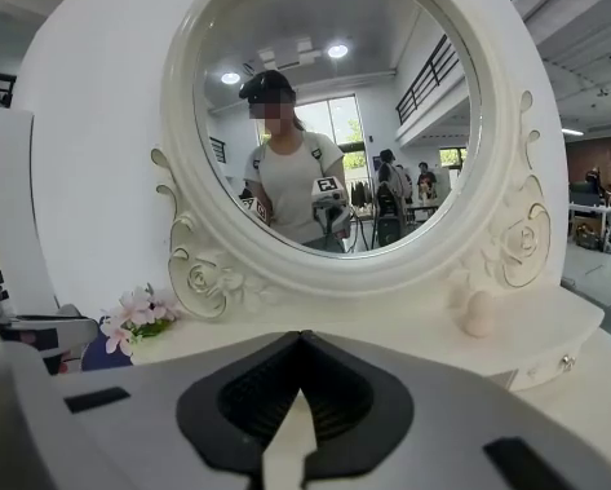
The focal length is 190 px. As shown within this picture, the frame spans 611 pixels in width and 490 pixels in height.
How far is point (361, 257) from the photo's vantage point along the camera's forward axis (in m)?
0.266

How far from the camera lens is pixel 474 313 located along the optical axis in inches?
7.51

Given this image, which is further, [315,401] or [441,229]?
[441,229]

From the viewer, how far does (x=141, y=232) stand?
0.346 meters

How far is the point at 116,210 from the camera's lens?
34.1 centimetres

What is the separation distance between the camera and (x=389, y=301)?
267mm

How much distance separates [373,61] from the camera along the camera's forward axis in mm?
2757

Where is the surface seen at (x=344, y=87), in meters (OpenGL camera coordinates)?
(0.764, 2.994, -3.069)

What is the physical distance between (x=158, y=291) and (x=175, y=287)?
39 mm

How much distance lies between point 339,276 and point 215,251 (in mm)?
189

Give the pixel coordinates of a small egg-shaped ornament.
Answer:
(477, 313)

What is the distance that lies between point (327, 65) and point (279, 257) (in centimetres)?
414.6

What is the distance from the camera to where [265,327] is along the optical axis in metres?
0.302

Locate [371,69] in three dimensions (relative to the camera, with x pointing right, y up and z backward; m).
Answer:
(1.298, 3.352, -2.867)

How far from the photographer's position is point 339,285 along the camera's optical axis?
0.835 feet

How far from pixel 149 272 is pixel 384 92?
4.451 m

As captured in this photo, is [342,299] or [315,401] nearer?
[315,401]

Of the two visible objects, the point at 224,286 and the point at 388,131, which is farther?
the point at 388,131
